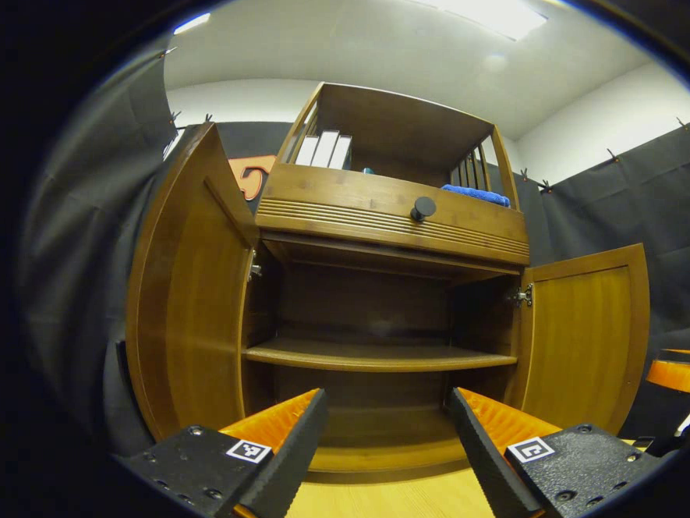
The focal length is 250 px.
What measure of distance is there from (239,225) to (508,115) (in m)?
2.738

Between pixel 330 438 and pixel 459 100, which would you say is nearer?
pixel 330 438

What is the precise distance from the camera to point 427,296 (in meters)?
0.758

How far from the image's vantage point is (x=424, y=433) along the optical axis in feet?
1.689

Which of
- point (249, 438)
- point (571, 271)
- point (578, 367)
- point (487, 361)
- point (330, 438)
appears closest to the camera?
point (249, 438)

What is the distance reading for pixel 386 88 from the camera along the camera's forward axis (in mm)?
1804

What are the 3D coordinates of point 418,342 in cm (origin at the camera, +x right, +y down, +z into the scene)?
(22.8, 30.3, 73.0)

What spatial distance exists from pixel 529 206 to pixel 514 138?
5.579 feet

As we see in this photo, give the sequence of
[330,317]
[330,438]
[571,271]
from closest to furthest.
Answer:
[571,271], [330,438], [330,317]

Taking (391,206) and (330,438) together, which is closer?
(391,206)

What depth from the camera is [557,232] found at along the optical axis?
0.964 metres

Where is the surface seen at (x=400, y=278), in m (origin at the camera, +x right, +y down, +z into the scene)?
(0.172, 0.070, 0.760)

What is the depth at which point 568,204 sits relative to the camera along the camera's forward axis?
2.978ft

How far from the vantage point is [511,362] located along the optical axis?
15.82 inches

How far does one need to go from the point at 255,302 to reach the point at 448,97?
8.257ft

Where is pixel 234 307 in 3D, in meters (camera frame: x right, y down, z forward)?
(-0.163, 0.076, 0.331)

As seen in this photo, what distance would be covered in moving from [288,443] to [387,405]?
0.809 meters

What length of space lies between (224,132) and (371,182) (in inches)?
39.03

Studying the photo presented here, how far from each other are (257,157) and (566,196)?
61.41 inches

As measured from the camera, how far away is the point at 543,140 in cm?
153.9

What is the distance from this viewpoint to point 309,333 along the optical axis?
72.9 cm

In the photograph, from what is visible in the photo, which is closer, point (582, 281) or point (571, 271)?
point (582, 281)

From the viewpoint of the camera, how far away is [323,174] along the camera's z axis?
0.461 meters
